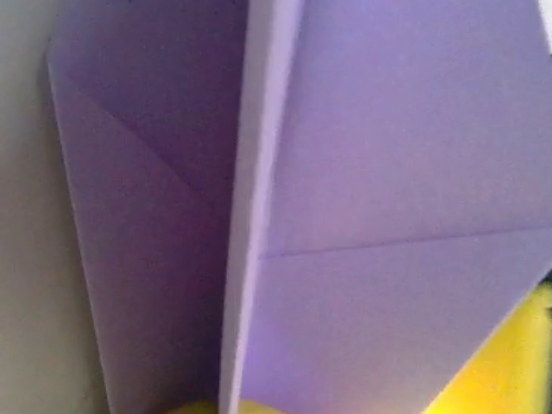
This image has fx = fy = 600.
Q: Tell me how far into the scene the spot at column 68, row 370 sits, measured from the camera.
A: About 0.076 m.
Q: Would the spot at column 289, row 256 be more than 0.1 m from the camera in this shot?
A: No.
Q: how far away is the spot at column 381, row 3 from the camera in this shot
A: About 0.060 m.
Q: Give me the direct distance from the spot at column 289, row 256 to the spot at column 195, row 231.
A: About 0.012 m.
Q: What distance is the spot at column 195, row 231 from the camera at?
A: About 0.073 m.
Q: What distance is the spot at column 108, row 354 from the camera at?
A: About 0.079 m.
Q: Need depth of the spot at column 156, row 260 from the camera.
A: About 0.074 m.
